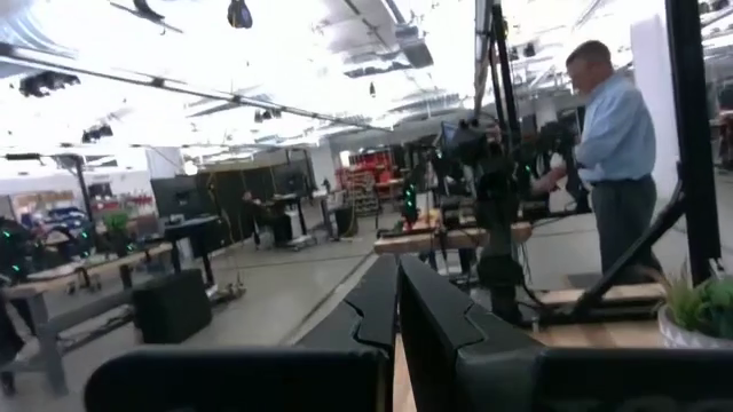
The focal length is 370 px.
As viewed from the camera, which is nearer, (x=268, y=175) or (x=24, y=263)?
(x=24, y=263)

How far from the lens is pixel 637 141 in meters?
1.707

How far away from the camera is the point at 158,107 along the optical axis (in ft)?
15.761

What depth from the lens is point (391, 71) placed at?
512.4cm

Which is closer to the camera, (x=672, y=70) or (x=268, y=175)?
(x=672, y=70)

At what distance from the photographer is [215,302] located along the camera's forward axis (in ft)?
13.362

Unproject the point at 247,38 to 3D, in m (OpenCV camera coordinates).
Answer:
(-1.281, -1.809, 3.891)

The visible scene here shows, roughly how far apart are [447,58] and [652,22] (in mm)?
2237

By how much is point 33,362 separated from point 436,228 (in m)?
3.291

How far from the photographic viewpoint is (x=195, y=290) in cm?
342.5

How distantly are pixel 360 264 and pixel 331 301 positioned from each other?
102.0 cm

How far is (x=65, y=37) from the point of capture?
2.925m

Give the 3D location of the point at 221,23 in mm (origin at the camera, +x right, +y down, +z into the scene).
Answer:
(-1411, -1779, 3514)

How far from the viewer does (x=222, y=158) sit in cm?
520.0

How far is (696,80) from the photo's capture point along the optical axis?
61.5cm

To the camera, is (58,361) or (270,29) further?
(270,29)

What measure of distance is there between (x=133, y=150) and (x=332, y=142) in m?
2.588
